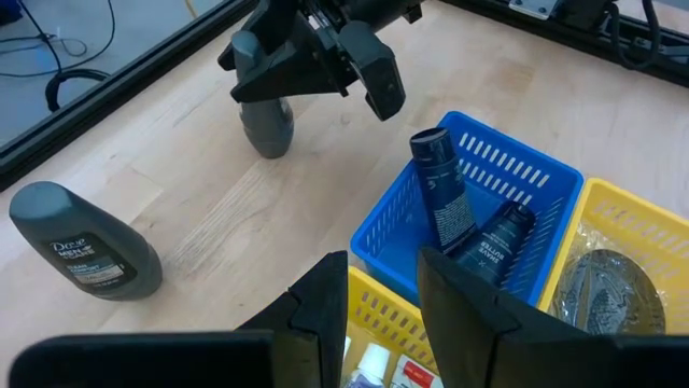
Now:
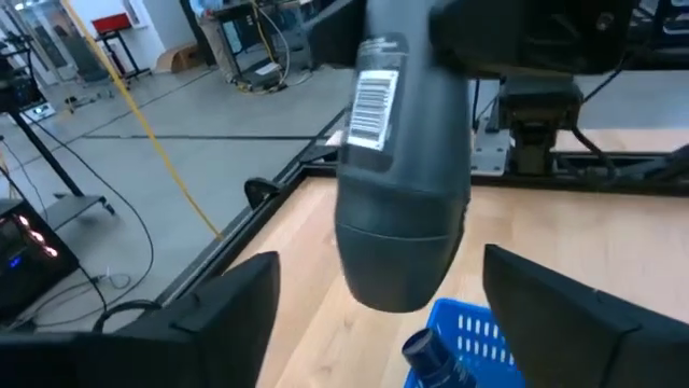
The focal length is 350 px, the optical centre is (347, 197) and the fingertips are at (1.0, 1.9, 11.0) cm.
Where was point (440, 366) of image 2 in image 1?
[442, 163]
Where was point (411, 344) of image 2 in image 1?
[421, 137]
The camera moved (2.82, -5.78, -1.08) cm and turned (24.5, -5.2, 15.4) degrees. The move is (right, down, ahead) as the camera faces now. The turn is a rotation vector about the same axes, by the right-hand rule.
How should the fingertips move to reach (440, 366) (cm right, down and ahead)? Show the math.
In image 1: (442, 163)
Lens distortion: small
With the camera's turn undone = (442, 163) rotated by (-24.5, 5.2, -15.4) degrees = (489, 285)
Disparity in y = 285 - 366 = -81 px
Pixels from centre = 285 - 197 = 88 px
Depth = (focal length * move down - pixels from centre * move ahead) / disparity = (350 * (-5.78) - 88 * (-1.08)) / (-81) = (-2023 - (-95.04)) / (-81) = -1927.96 / (-81) = 23.8 cm
Right of the camera ≈ 6.4 cm
Down from the camera ≈ 11.6 cm
From the fingertips = (right, down, depth) - fingertips = (6.4, 11.6, 23.8) - (1.0, 1.9, 11.0) = (5.4, 9.7, 12.8) cm
Between the fingers? no
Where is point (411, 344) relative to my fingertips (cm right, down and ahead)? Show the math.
In image 1: (421, 137)
Lens distortion: small
With the camera's turn undone = (421, 137) rotated by (-24.5, 5.2, -15.4) degrees = (457, 265)
Disparity in y = 265 - 344 = -79 px
Pixels from centre = 265 - 197 = 68 px
Depth = (focal length * move down - pixels from centre * move ahead) / disparity = (350 * (-5.78) - 68 * (-1.08)) / (-79) = (-2023 - (-73.44)) / (-79) = -1949.56 / (-79) = 24.7 cm
Right of the camera = (x - centre x) * depth / focal length = (411 - 347) * 24.7 / 350 = 4.5 cm
Down from the camera = (y - centre y) * depth / focal length = (344 - 197) * 24.7 / 350 = 10.4 cm
From the fingertips = (right, down, depth) - fingertips = (4.5, 10.4, 24.7) - (1.0, 1.9, 11.0) = (3.5, 8.5, 13.7) cm
Between the fingers? no
